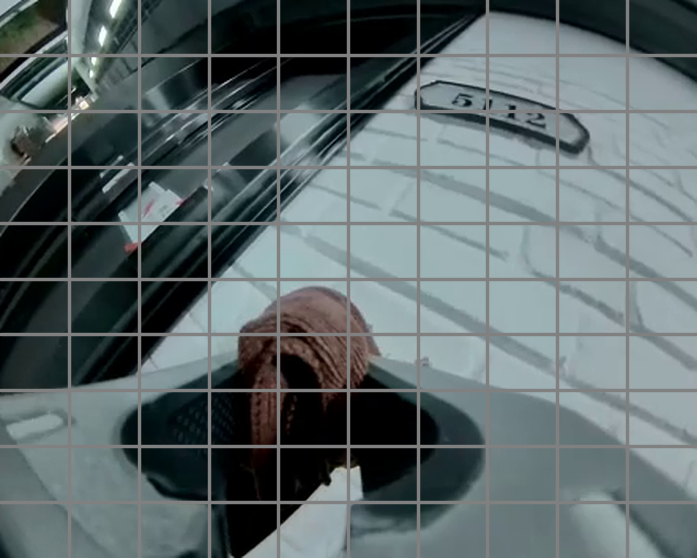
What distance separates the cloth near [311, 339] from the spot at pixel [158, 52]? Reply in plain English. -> Roughly 451.9 cm.
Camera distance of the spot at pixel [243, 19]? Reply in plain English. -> Looks like 130.3 cm.
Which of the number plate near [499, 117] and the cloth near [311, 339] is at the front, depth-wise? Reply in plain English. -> The cloth is closer.
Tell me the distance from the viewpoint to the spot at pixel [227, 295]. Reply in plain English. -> Looks like 21.3 cm.
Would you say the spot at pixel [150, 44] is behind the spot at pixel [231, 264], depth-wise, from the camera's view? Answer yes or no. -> Yes.
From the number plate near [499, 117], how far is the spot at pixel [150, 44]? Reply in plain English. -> About 457.5 cm apart.
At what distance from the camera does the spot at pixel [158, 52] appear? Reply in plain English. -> The spot at pixel [158, 52] sits about 177.9 cm away.
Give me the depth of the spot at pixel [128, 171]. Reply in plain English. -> Depth: 68.8 cm.
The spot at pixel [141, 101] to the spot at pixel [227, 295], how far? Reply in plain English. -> Close to 215.2 cm.
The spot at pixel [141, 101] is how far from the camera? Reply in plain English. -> I'd say 107.2 cm.
